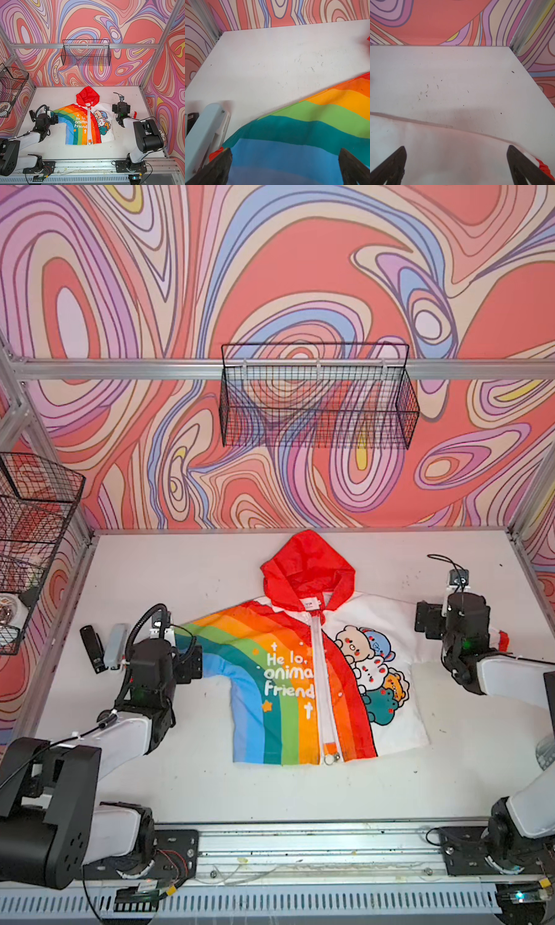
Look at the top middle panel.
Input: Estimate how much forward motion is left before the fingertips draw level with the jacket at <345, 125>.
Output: Approx. 58 mm.
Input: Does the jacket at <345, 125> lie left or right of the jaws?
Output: Right.
